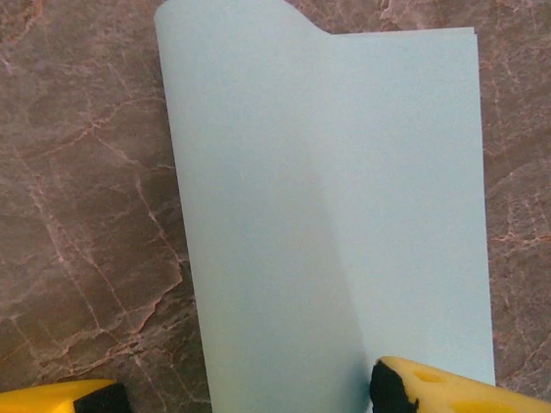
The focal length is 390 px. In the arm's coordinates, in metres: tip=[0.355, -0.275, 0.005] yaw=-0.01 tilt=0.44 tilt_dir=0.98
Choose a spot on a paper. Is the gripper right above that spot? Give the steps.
Paper: at (328, 151)
Spot straight below the gripper: (238, 378)
Offset right in the picture ≈ 0.023 m
Offset up in the picture ≈ 0.055 m
Picture right, in the arm's axes = (cos(yaw), sin(yaw)) = (cos(-0.01), sin(-0.01)) = (1.000, -0.010)
Picture up, in the arm's axes = (-sin(yaw), cos(yaw)) = (0.010, 1.000)
Move = offset right · picture right + offset up · picture up = 0.023 · (1.000, -0.010) + 0.055 · (0.010, 1.000) = (0.024, 0.055) m
Target = tip + move = (0.355, -0.275) + (0.024, 0.055) = (0.379, -0.220) m
Length of the move = √(0.024² + 0.055²) = 0.060 m
Lined up (within 0.02 m)? 0.060 ≥ 0.02, so no
